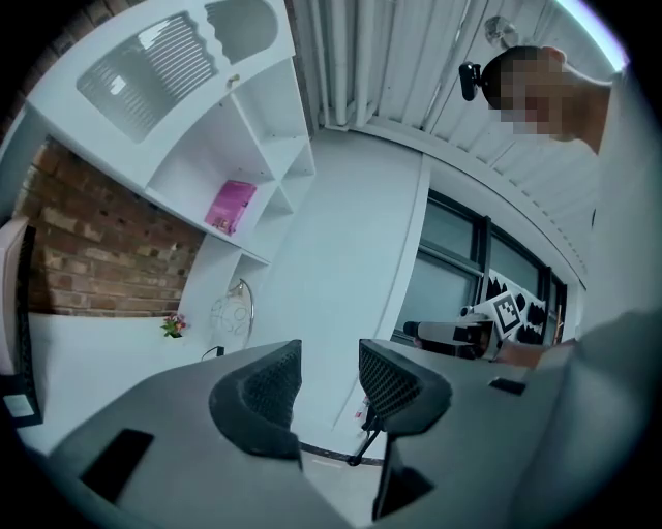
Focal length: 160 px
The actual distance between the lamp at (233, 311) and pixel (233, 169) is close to 62.1 cm.
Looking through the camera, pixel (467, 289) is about 127.8 cm away.
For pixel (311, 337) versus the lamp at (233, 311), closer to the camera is the lamp at (233, 311).
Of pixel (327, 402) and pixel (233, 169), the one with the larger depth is pixel (327, 402).
